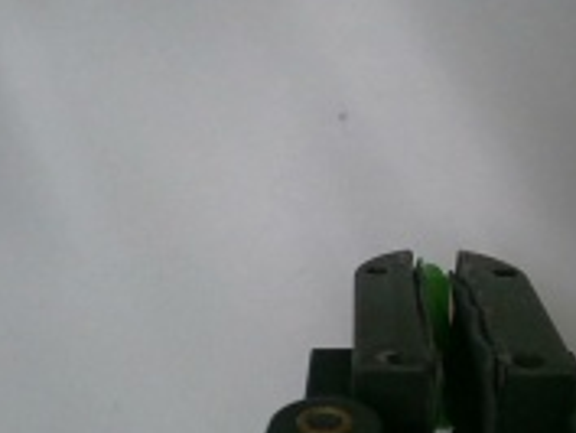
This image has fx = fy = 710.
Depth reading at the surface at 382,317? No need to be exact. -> Around 84 mm.
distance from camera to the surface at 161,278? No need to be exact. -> Around 138 mm.
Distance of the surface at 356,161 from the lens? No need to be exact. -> Around 138 mm.
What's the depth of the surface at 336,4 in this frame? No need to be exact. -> Around 151 mm.
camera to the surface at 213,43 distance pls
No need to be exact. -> Around 154 mm.
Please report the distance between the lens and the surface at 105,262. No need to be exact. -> Around 142 mm.
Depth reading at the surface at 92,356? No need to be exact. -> Around 136 mm.
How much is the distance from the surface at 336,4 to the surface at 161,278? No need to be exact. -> Around 67 mm.
